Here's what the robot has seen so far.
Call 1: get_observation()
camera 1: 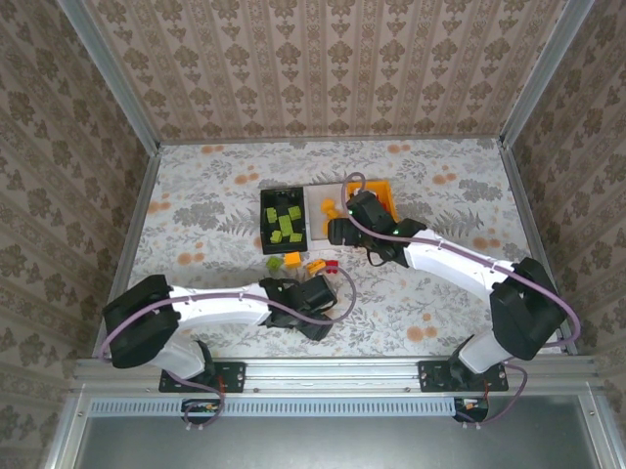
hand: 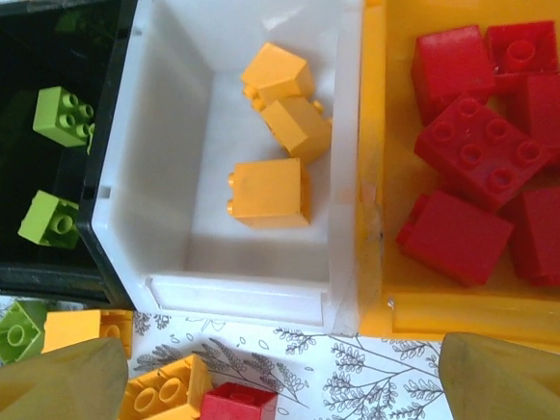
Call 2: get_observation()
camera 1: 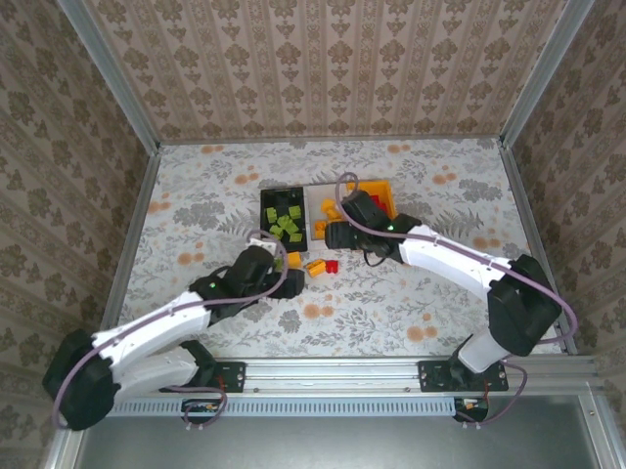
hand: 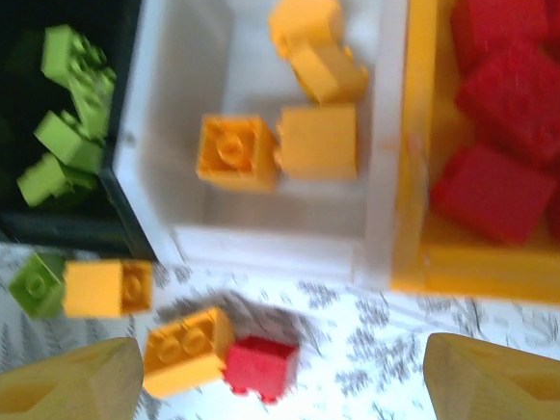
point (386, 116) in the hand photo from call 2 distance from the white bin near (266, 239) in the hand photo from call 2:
78 mm
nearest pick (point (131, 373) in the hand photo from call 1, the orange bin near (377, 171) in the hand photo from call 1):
the orange bin near (377, 171) in the hand photo from call 1
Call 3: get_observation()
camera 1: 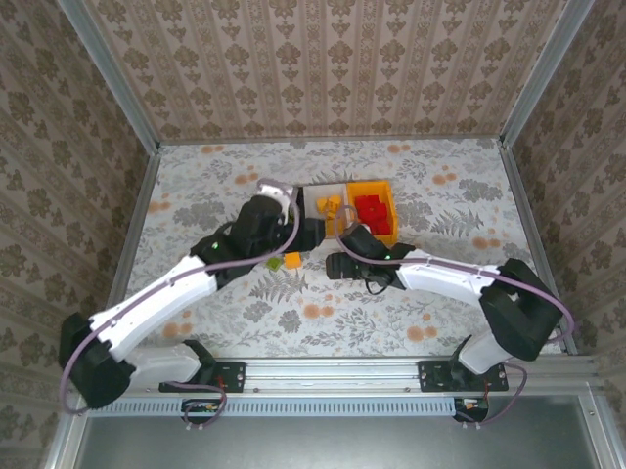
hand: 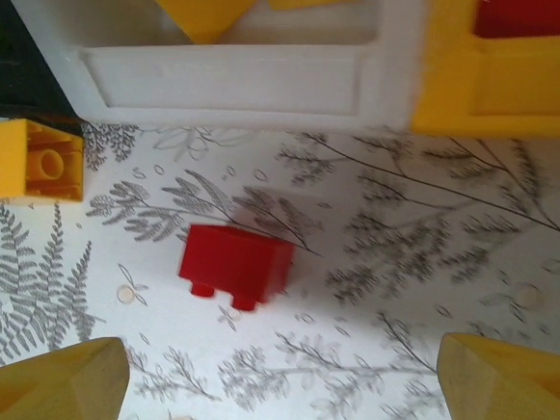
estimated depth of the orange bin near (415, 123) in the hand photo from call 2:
137 mm
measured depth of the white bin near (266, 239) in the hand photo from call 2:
181 mm
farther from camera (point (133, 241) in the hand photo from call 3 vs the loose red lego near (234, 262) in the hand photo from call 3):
point (133, 241) in the hand photo from call 3
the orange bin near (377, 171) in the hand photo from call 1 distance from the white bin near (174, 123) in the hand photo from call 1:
133 mm
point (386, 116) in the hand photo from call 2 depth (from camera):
142 mm
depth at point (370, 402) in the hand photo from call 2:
200 mm
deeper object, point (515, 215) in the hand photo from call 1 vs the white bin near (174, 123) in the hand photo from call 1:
the white bin near (174, 123) in the hand photo from call 1
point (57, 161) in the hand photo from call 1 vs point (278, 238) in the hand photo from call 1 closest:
point (278, 238) in the hand photo from call 1
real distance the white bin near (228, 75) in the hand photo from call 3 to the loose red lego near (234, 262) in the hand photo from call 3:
60 mm
